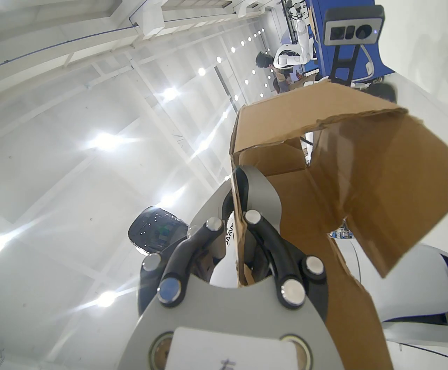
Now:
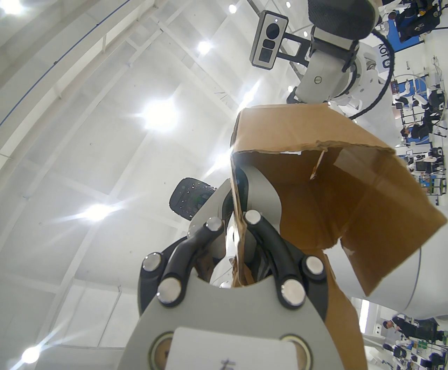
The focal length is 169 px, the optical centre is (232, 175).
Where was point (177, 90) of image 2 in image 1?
[133, 123]
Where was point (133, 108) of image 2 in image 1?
[77, 129]
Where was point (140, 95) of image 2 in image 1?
[92, 118]
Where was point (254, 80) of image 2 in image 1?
[209, 133]
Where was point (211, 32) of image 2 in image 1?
[179, 83]
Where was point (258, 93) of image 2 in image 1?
[212, 143]
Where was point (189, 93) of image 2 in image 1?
[146, 129]
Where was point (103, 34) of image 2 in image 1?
[70, 52]
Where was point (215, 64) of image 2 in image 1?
[177, 111]
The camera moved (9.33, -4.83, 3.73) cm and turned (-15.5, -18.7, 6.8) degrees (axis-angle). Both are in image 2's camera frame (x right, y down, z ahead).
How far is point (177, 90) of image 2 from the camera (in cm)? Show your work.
In image 1: (133, 123)
Lens distortion: too large to triangulate
Estimated depth ≈ 391.3 cm
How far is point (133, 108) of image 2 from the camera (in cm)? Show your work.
In image 1: (77, 129)
Lens distortion: too large to triangulate
Estimated depth ≈ 355.0 cm
